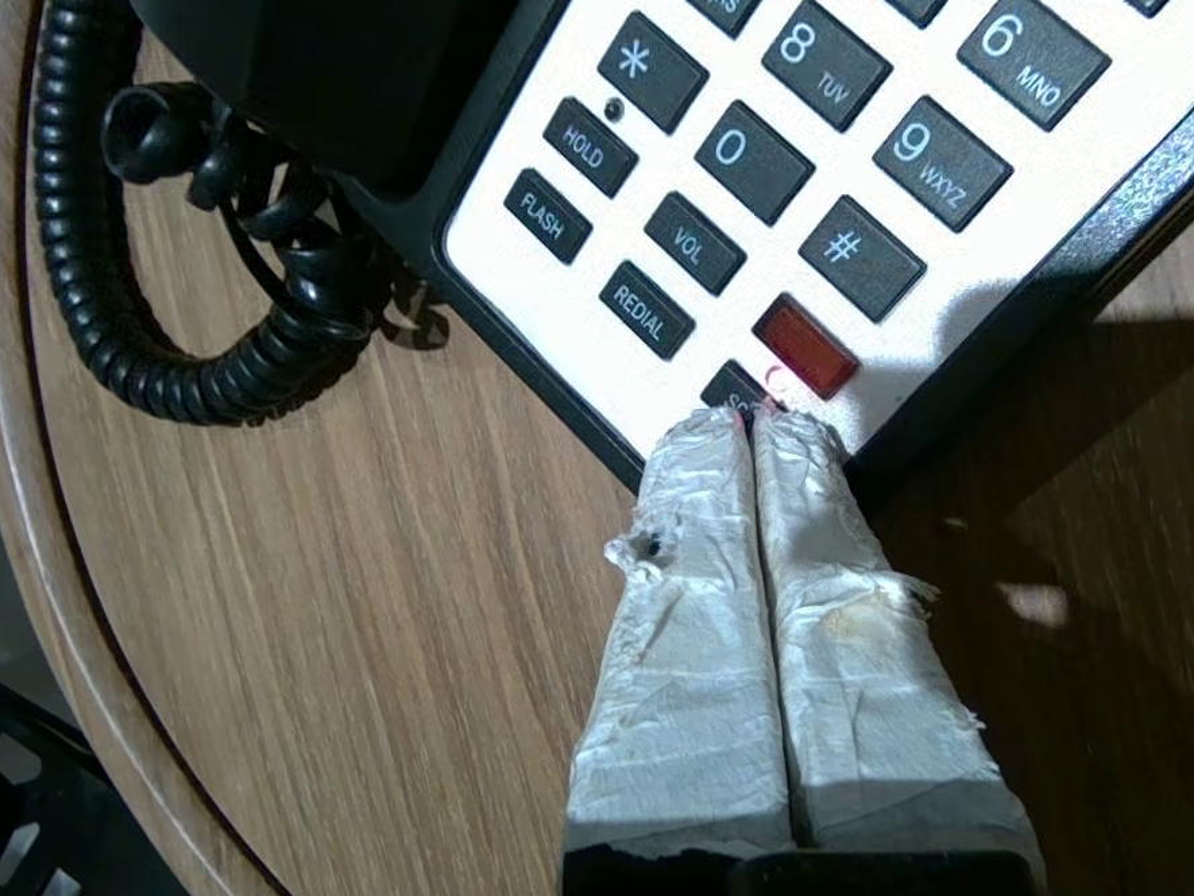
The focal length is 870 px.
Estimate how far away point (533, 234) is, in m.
0.140
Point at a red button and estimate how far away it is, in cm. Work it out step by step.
Location: (791, 332)
Edges: (767, 310), (842, 385)
Span in pixels = sqrt((842 - 767)^2 + (385 - 310)^2) = 106 px
True span: about 1.5 cm
Distance = focal length * true span / span in pixels = 870 * 1.5 / 106 = 12.3 cm
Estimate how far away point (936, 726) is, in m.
0.075
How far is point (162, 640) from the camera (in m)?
0.229
